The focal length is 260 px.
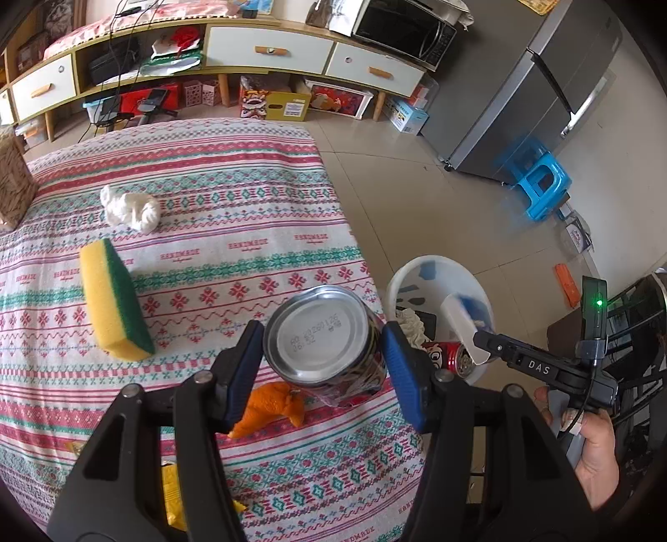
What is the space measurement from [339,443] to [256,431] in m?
0.070

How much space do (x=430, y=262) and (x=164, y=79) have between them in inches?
42.86

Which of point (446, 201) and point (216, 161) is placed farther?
point (446, 201)

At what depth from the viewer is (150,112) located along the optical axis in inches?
24.79

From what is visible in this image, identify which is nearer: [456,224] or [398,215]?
[398,215]

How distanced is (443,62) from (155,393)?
5.059 feet

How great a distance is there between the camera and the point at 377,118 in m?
1.163

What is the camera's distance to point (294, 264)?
0.249m

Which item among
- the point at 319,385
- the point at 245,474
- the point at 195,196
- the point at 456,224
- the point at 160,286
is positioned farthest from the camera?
the point at 456,224

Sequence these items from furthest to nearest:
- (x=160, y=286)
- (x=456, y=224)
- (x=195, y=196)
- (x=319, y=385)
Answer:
(x=456, y=224), (x=195, y=196), (x=160, y=286), (x=319, y=385)

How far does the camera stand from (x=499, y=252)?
3.125 ft

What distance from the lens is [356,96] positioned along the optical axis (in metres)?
1.005

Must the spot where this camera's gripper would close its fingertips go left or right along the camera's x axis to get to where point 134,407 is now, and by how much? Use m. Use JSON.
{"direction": "left", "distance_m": 0.056}

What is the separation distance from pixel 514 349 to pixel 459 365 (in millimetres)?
121

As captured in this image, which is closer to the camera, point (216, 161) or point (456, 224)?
point (216, 161)

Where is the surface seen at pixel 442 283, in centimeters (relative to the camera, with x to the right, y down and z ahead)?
(18.8, 3.3, 37.0)

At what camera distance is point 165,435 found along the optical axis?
13.7 cm

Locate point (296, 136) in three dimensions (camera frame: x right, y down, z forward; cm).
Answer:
(-4.1, -19.8, 36.7)

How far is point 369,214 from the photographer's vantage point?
2.583 ft

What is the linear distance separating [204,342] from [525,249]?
151.1 centimetres

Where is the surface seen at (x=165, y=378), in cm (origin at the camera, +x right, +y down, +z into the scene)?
(-12.5, 9.3, 16.1)

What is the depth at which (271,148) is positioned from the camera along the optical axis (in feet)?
1.069

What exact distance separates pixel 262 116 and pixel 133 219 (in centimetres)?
85.6

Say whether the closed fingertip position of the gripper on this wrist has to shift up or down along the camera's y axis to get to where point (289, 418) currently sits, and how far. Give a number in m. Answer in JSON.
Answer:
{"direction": "down", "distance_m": 0.081}

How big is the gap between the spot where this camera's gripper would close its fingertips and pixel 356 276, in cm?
14.7

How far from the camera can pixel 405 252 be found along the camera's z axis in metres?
0.755

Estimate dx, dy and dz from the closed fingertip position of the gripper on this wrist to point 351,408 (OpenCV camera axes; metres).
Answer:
(0.025, 0.092, 0.064)
